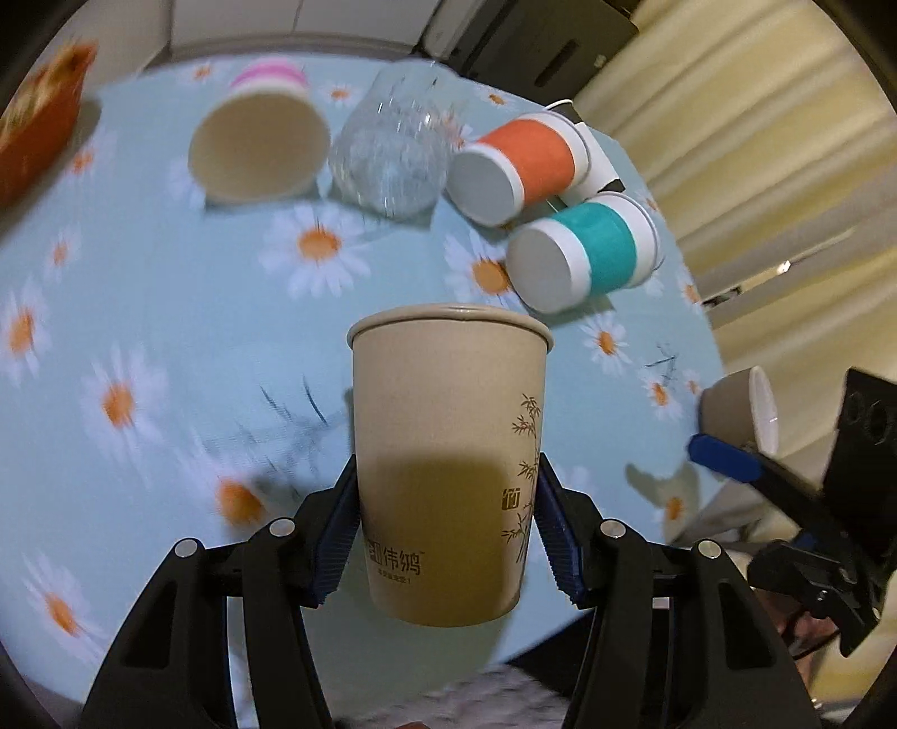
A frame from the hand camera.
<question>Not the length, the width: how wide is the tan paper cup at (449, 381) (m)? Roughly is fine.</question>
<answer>0.05 m.</answer>
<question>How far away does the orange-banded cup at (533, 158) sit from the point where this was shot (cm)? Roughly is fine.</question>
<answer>18 cm.</answer>
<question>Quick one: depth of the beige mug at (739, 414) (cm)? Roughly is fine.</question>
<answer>23 cm.</answer>
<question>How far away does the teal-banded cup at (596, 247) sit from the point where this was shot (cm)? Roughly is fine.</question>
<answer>17 cm.</answer>
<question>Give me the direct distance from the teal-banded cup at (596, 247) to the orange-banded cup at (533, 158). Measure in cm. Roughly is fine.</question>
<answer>7 cm.</answer>
